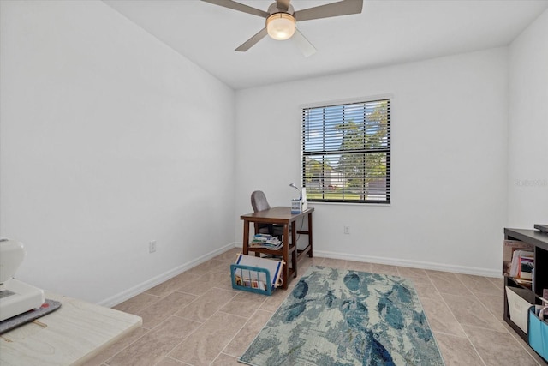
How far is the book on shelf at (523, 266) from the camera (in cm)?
182.5
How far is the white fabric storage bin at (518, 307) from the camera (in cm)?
176.2
